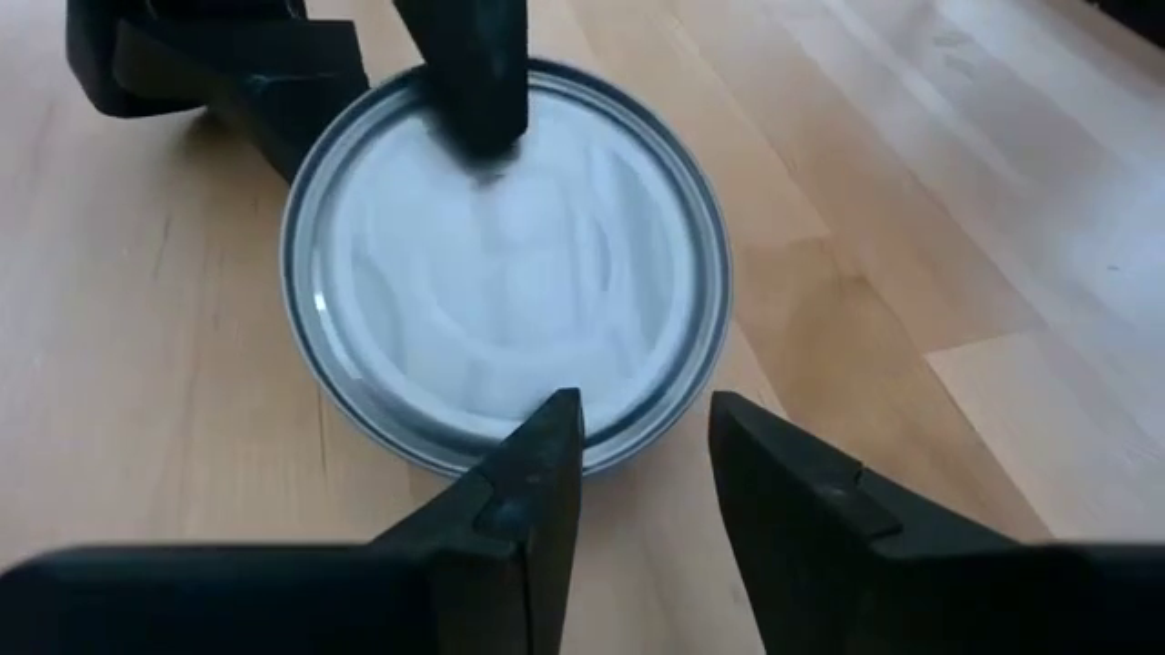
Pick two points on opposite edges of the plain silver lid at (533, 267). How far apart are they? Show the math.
True size: about 9.0 cm
Opposite edges: (283, 271), (729, 265)
Size in pixels = sqrt((729 - 283)^2 + (271 - 265)^2) = 446 px
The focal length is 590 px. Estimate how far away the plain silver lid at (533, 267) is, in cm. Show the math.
Depth = focal length * true size / size in pixels = 590 * 9.0 / 446 = 11.9 cm
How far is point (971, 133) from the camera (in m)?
0.215
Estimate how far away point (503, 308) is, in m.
0.121
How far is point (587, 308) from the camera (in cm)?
12.3
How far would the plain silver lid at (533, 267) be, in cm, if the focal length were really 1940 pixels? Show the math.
Depth = focal length * true size / size in pixels = 1940 * 9.0 / 446 = 39.1 cm
